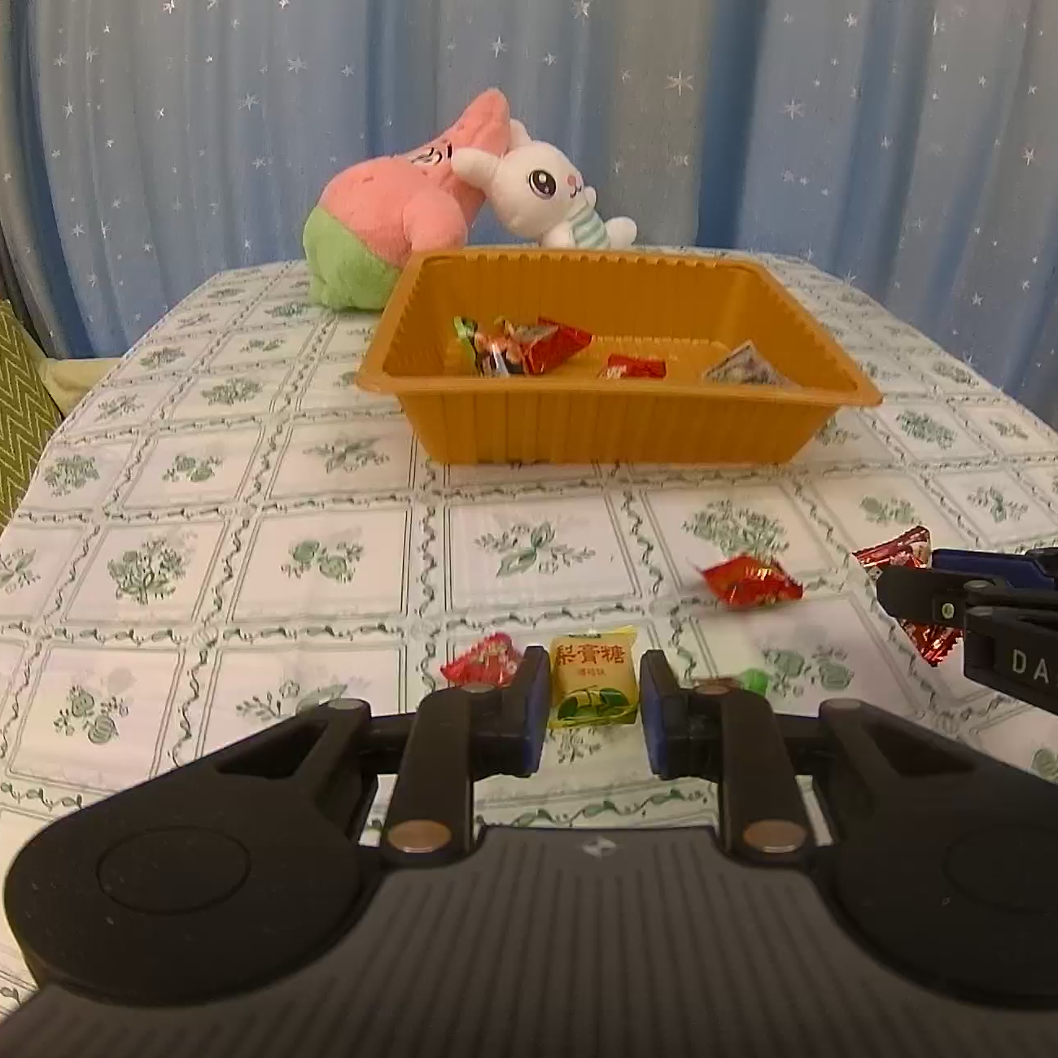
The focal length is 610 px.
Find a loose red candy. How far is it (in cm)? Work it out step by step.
Position in the image: (749, 582)
Opposite edges: (748, 554), (757, 608)
Size in pixels = √((757 - 748)² + (608 - 554)²) = 55 px
Actual size ≈ 2.3 cm
Distance from the camera = focal length · actual size / size in pixels = 610 · 2.3 / 55 = 25.5 cm
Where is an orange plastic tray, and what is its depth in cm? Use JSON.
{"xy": [614, 423], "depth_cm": 30.4}
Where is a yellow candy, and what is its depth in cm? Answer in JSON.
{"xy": [595, 684], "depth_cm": 13.8}
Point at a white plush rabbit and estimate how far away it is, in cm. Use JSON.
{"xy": [545, 191], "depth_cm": 47.8}
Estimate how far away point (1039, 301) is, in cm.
73.7
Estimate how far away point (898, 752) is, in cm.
7.9
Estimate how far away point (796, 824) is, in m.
0.062
